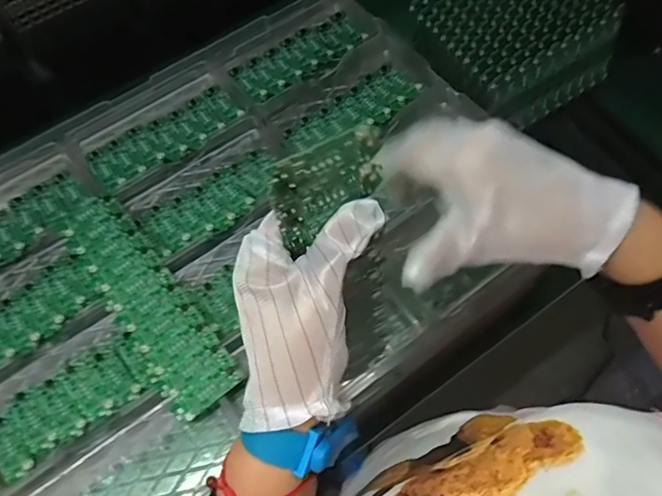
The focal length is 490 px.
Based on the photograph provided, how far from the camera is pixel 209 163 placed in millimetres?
509

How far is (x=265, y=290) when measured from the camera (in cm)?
23.9

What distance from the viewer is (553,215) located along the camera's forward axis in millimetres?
259

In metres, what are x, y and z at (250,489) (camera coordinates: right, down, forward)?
(-0.040, 0.119, 0.242)

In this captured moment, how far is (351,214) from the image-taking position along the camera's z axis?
0.251 meters

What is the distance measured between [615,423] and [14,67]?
0.891 m

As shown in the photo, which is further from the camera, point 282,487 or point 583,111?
point 583,111

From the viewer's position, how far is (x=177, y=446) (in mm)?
405

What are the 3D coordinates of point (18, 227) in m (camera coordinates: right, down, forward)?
(-0.303, -0.020, 0.476)

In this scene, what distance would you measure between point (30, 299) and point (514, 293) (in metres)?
0.433

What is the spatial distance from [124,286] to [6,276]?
128mm

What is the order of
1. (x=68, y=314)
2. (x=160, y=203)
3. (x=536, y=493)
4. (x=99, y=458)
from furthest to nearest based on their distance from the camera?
(x=160, y=203) > (x=68, y=314) > (x=99, y=458) > (x=536, y=493)

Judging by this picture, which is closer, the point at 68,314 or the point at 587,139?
the point at 68,314

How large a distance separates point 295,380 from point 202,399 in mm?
188

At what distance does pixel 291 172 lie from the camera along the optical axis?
0.724ft

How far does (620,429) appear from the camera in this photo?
0.224 metres

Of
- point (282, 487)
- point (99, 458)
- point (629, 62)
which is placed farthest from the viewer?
point (629, 62)

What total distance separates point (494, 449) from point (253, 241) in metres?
0.155

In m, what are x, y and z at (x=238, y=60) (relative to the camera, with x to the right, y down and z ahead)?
(-0.108, -0.218, 0.571)

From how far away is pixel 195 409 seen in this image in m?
0.386

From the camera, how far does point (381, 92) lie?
53.1cm

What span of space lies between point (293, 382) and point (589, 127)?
64.8 cm

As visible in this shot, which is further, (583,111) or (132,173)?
(583,111)
